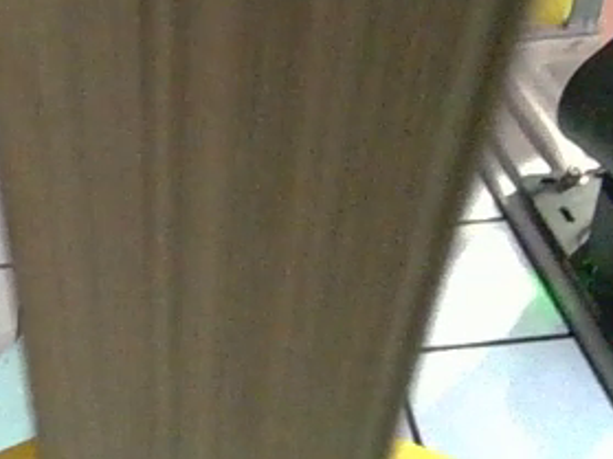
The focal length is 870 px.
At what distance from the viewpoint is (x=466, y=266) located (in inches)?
21.09

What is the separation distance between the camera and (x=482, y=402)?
0.459 meters

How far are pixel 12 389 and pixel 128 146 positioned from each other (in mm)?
413

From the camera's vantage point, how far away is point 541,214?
0.563 meters

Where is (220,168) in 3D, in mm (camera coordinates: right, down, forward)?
(-4, -3, 44)

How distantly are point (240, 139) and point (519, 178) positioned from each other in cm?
57.5

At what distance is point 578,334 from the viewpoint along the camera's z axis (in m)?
0.496

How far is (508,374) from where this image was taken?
1.554 feet

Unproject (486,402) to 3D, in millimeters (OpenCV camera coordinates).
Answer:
(87, 85, 459)

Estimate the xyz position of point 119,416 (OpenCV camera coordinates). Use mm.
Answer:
(-11, 11, 50)

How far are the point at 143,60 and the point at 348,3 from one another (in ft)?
0.034

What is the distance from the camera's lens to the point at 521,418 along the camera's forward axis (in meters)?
0.452

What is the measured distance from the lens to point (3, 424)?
1.338 feet

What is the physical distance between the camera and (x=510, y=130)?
2.137ft

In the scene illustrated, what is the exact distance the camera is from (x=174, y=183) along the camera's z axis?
1.74 inches
